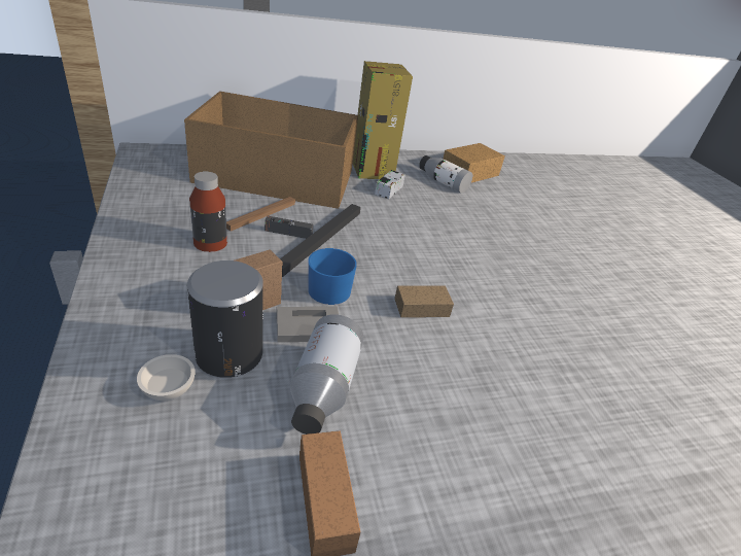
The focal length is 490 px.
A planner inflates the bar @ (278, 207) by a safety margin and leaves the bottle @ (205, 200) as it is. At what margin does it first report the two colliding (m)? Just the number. 0.019
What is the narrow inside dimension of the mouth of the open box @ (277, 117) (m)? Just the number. 0.152
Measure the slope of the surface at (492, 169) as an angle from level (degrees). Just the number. 90
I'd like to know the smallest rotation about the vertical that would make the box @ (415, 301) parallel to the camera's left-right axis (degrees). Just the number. 10
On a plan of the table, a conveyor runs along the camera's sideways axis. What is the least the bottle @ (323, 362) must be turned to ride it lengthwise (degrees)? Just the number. 79
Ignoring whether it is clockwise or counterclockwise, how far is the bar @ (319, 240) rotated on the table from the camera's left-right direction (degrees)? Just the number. 62
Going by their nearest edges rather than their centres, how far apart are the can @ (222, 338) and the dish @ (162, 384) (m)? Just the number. 0.008
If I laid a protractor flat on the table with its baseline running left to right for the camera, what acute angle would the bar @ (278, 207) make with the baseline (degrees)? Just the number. 51
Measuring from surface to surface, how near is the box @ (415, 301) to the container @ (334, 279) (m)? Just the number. 0.060
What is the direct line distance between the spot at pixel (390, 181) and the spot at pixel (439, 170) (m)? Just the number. 0.122
